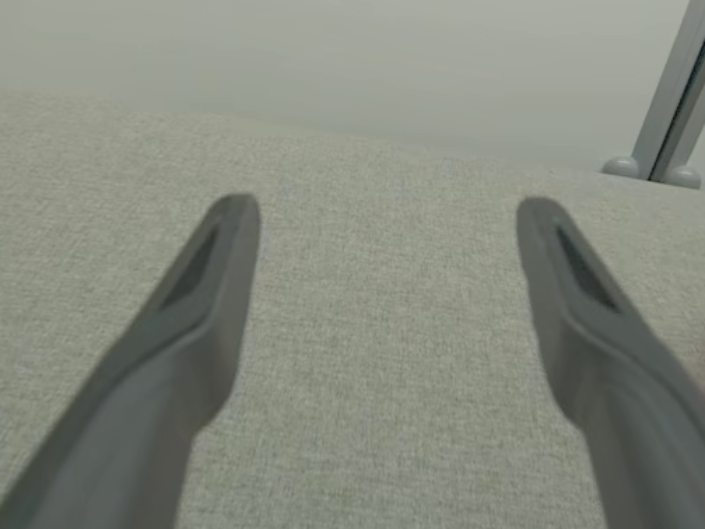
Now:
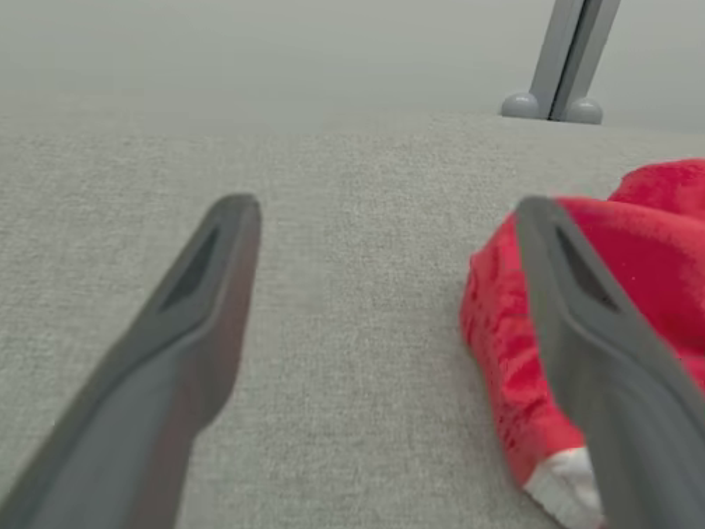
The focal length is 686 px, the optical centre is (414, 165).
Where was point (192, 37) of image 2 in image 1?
[330, 83]
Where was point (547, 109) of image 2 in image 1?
[647, 172]
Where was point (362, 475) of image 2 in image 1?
[494, 439]
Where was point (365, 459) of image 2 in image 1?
[496, 429]
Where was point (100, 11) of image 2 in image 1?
[255, 56]
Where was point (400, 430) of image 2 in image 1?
[523, 412]
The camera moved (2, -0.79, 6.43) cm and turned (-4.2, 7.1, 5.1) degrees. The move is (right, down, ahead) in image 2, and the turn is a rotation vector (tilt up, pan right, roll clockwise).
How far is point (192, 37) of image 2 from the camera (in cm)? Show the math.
In image 1: (330, 83)
Lens distortion: small
Without the rotation = (330, 83) rotated by (4.2, -7.1, -5.1) degrees = (231, 41)
Disparity in x = 231 - 192 = 39 px
Pixels from centre = 231 - 414 = -183 px
Depth = (focal length * move right - pixels from centre * move ahead) / disparity = (686 * 2 - (-183) * 6.43) / 39 = (1372 - (-1176.69)) / 39 = 2548.69 / 39 = 65.4 cm
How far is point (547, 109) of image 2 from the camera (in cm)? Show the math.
In image 1: (647, 172)
Lens distortion: small
Without the rotation = (647, 172) rotated by (4.2, -7.1, -5.1) degrees = (554, 106)
Disparity in x = 554 - 547 = 7 px, too small to triangulate
Depth by eye: about 72.6 cm
